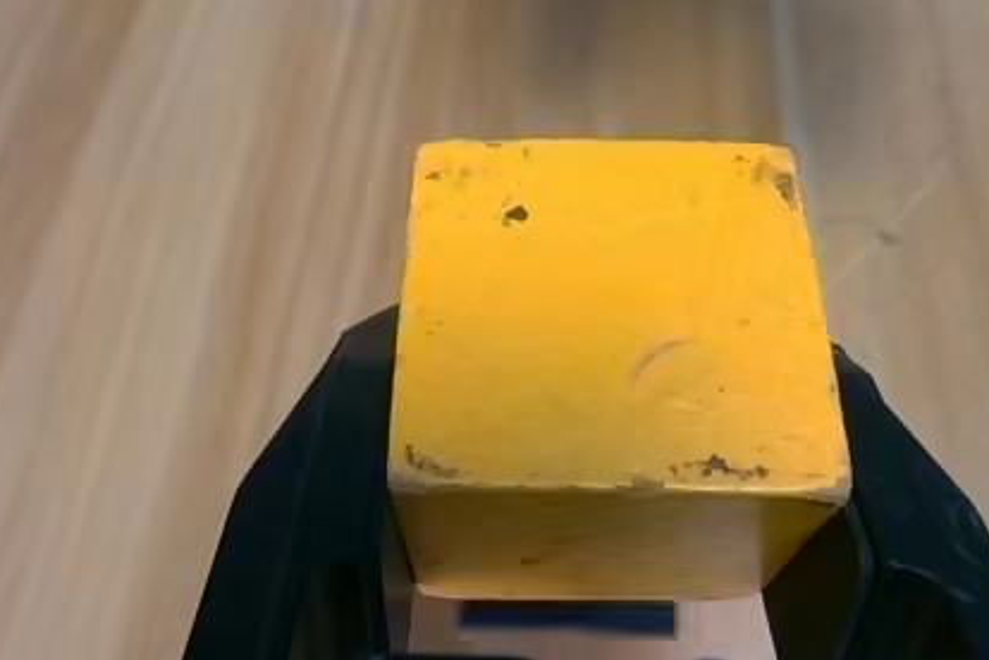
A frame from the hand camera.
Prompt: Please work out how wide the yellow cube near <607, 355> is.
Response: approximately 4.1 cm

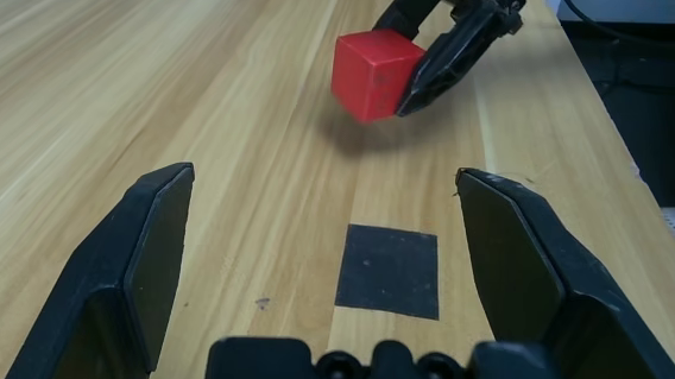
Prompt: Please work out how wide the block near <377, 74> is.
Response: approximately 5.0 cm

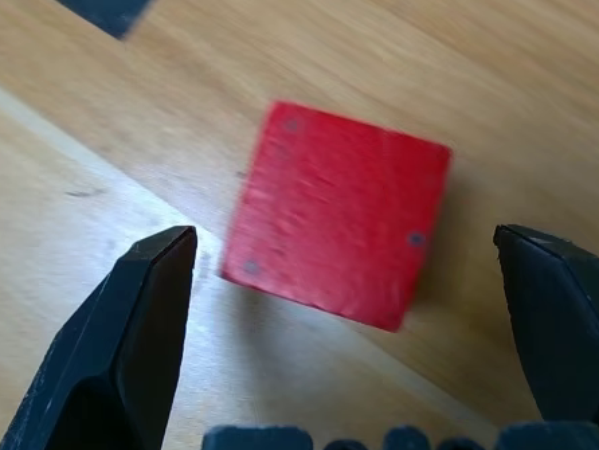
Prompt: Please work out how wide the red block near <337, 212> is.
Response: approximately 4.0 cm

